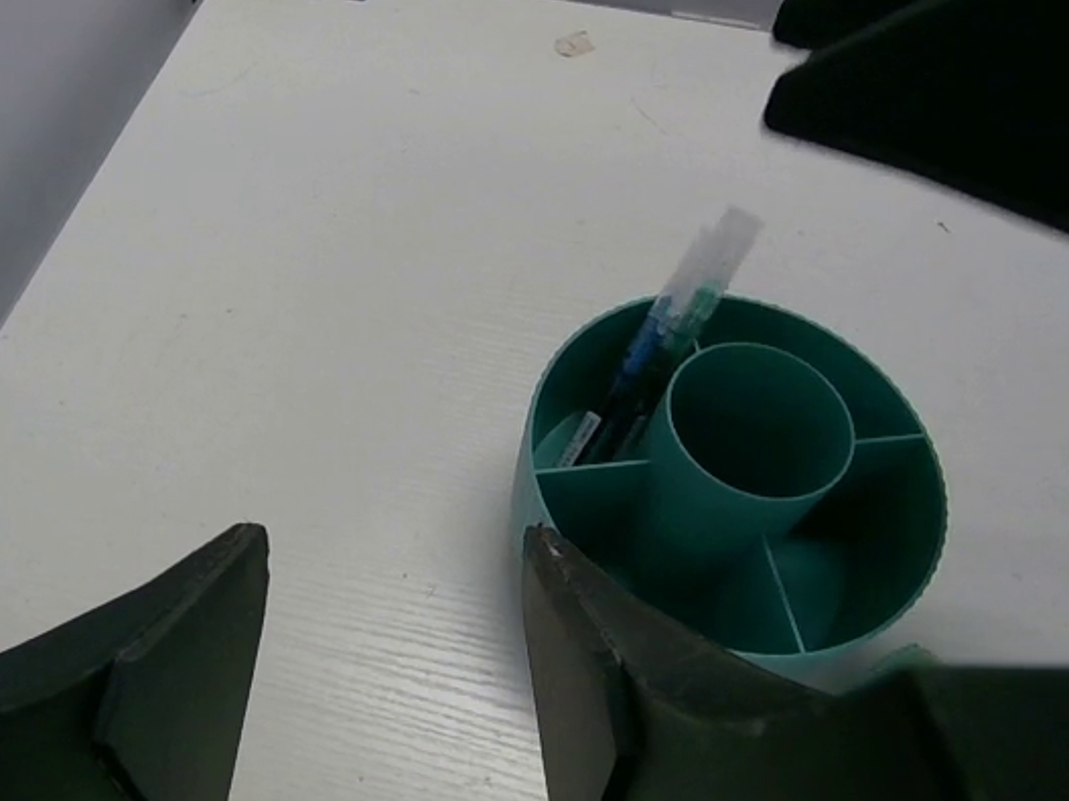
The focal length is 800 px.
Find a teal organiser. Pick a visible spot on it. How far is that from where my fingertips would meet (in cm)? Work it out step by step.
Where the fingertips would meet: at (391, 541), depth: about 14.9 cm
Teal organiser: at (771, 514), depth: about 25.4 cm
Forward = object depth - fingertip depth = 25.4 - 14.9 = 10.5 cm
Right of the fingertips: about 11.8 cm
Down from the fingertips: about 0.3 cm
Distance = sqrt(forward^2 + right^2 + down^2) = sqrt(10.5^2 + 11.8^2 + 0.3^2) = 15.8 cm
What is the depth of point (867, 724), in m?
0.039
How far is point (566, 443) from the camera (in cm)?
33.4
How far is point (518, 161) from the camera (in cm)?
49.3
